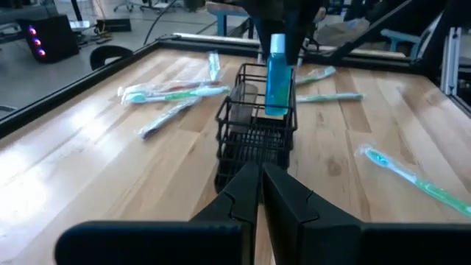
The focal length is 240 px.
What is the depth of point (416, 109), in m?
0.45
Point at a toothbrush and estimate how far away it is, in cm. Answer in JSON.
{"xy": [378, 157], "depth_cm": 31.3}
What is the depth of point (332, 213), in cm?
6.2
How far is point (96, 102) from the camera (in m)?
0.44
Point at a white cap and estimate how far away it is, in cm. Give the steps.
Position in the image: (277, 46)
Edges: (277, 52), (278, 33)
Span in pixels = √((278 − 277)² + (52 − 33)²) = 19 px
Physical span ≈ 1.9 cm
Distance from the camera = focal length × physical span / span in pixels = 240 × 1.9 / 19 = 24.0 cm
